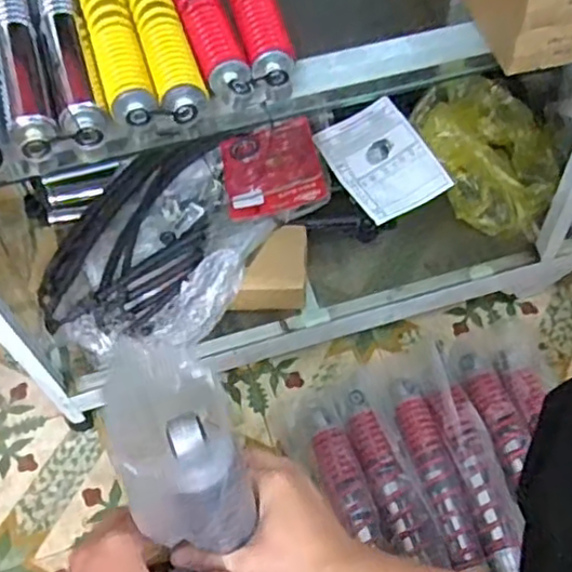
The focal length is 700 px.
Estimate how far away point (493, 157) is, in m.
1.008
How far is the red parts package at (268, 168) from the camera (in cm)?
102.3
